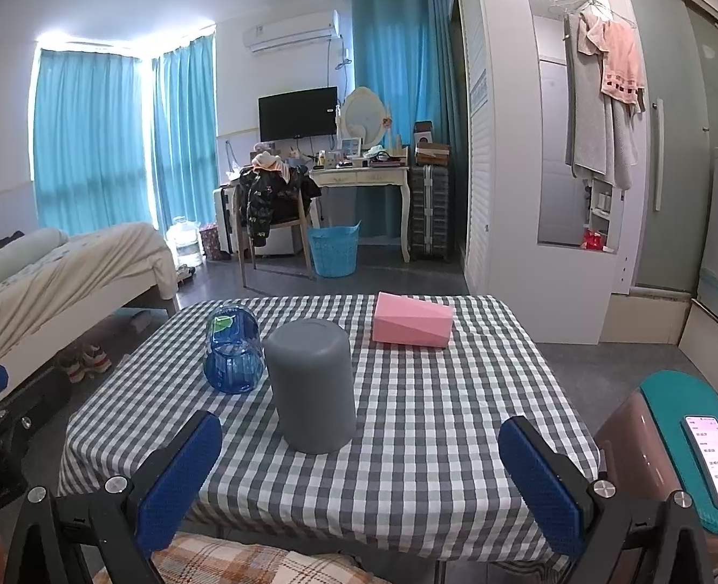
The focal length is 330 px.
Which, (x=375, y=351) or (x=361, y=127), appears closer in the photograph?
(x=375, y=351)

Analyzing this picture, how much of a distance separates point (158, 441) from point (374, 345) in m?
0.284

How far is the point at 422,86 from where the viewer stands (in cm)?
233.4

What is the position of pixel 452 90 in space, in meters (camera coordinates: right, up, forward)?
(0.729, 1.609, 2.210)

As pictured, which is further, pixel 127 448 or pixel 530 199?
pixel 530 199

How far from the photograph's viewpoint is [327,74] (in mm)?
2434

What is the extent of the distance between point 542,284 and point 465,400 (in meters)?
1.106

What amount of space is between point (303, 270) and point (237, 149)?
5.067ft

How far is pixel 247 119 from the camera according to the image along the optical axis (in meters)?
2.723

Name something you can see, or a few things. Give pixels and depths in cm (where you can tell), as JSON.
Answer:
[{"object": "pink box", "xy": [411, 325], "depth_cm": 39.5}, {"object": "grey cup", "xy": [314, 386], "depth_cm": 23.6}, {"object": "phone", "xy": [716, 459]}, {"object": "checked tablecloth", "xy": [432, 415], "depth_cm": 29.9}]

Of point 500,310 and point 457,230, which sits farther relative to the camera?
point 457,230

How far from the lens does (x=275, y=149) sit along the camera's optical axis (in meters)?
2.741

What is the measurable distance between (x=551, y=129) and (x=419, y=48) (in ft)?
6.130

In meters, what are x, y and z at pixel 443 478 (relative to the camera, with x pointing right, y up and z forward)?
(0.067, -0.147, 0.228)

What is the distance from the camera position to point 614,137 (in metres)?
0.877

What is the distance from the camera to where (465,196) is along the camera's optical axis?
232.3cm

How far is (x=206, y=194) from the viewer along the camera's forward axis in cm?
318.5

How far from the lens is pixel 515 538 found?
0.197m
